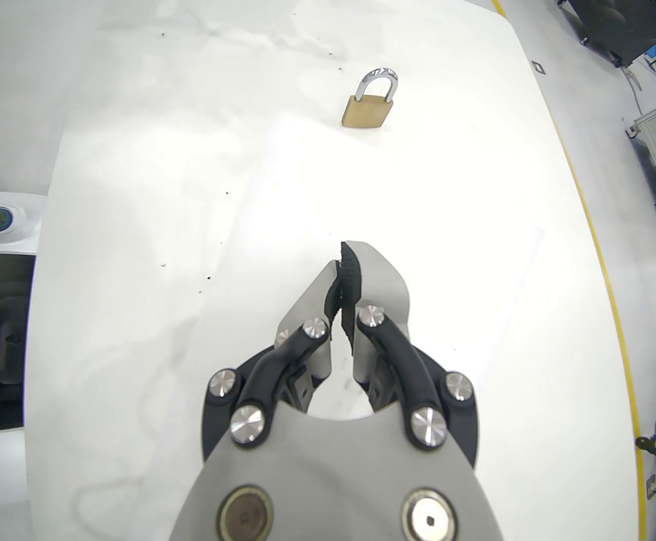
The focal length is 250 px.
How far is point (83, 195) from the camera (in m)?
0.18
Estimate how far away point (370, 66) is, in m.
0.29
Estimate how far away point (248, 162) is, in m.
0.22
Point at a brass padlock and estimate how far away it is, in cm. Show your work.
Location: (365, 111)
Edges: (357, 128), (387, 68)
Size in pixels = sqrt((387 - 357)^2 + (128 - 68)^2) = 67 px
Real size ≈ 6.0 cm
Depth = focal length * real size / size in pixels = 250 * 6.0 / 67 = 22.4 cm
